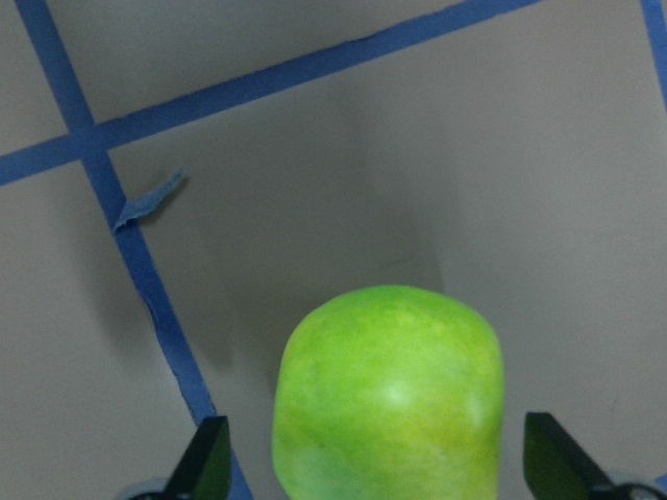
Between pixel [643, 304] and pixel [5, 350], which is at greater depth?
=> Pixel [643, 304] is the farther one.
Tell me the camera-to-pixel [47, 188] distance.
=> It's roughly 0.169 m from the lens.
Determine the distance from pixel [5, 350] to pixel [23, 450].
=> Roughly 0.038 m.
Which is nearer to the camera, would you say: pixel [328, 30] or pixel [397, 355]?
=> Pixel [397, 355] is nearer.
